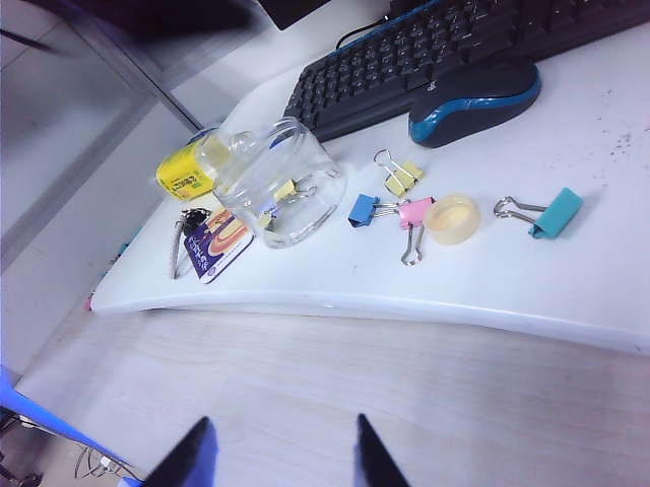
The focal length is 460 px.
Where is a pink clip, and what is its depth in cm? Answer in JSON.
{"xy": [411, 212], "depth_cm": 31.3}
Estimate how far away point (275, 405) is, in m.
0.37
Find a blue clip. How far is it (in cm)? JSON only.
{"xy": [556, 215], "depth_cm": 23.4}
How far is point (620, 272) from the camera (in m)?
0.21
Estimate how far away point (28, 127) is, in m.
0.80
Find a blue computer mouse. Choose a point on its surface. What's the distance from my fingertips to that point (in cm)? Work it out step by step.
Where the fingertips would meet: at (287, 421), depth ≈ 9.6 cm
Blue computer mouse: at (472, 98), depth ≈ 32.0 cm
Ahead = object depth − fingertip depth = 32.0 − 9.6 = 22.4 cm
Right of the fingertips ≈ 10.7 cm
Down from the fingertips ≈ -13.6 cm
Distance = √(ahead² + right² + down²) = √(22.4² + 10.7² + (-13.6)²) = 28.3 cm
